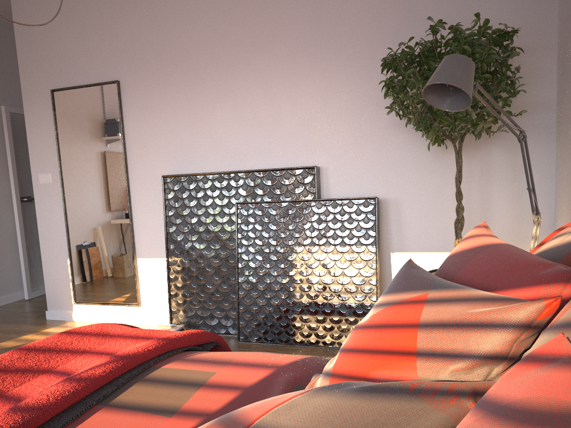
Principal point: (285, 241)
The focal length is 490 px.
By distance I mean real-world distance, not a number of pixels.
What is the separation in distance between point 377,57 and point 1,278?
14.5 ft

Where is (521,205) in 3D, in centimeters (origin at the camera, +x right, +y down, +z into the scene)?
(149, -23, 312)

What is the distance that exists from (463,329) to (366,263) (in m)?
2.23

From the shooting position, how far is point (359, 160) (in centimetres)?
342

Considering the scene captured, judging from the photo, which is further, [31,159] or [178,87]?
[31,159]

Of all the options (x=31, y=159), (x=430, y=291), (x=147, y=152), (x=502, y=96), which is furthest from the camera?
(x=31, y=159)

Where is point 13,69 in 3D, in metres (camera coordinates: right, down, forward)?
(-2.97, -1.88, 5.40)

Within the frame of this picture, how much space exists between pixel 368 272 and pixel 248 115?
4.75 ft

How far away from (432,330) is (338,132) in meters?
2.51

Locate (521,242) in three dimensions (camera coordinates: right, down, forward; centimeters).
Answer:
(150, 1, 315)

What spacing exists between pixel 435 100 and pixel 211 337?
4.40ft

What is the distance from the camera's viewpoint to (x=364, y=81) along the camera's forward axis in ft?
10.9

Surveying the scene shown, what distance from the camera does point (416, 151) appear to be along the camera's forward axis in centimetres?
329

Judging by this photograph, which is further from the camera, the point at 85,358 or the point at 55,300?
the point at 55,300

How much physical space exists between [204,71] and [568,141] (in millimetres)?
2483

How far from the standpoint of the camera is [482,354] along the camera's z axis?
1.01 metres

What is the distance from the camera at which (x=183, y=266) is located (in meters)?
3.85

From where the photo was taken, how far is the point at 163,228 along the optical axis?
4.01m

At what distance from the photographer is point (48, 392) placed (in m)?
1.32

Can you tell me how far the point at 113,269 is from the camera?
421cm

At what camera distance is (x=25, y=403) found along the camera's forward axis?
1.27 m

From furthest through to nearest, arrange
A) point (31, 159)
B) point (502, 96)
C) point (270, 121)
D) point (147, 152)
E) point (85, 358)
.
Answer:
point (31, 159)
point (147, 152)
point (270, 121)
point (502, 96)
point (85, 358)
